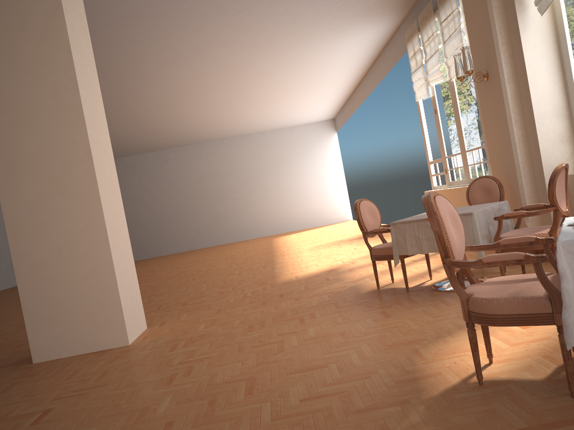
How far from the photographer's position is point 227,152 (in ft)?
62.7

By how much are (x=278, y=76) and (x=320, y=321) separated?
338 inches

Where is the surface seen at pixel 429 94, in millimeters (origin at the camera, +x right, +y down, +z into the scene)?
(2392, -2135, 8368)

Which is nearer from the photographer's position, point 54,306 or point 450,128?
point 54,306

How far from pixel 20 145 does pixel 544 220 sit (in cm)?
500

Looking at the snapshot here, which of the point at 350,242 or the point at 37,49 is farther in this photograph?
the point at 350,242

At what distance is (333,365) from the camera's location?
9.77 feet

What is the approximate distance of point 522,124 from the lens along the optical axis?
16.0 ft

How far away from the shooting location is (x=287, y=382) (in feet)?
9.32

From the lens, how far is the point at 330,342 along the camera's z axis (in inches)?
137

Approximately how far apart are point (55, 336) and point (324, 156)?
15.5 metres

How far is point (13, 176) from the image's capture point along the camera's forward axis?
14.8ft

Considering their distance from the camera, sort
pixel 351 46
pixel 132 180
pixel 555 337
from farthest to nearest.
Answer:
pixel 132 180 > pixel 351 46 > pixel 555 337

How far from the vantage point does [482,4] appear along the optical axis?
4986 millimetres

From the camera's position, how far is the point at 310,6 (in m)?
7.77

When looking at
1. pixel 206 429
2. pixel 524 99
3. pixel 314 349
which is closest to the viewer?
pixel 206 429

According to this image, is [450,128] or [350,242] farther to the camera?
[350,242]

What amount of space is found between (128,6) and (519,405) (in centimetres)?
660

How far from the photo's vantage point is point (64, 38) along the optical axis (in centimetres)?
450

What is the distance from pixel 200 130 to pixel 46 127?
1214 cm

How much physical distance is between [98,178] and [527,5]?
4.33 meters

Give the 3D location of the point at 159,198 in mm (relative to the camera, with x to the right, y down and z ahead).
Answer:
(-4896, -867, 19082)

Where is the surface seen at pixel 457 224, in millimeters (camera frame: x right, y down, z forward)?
(857, 16, 2505)
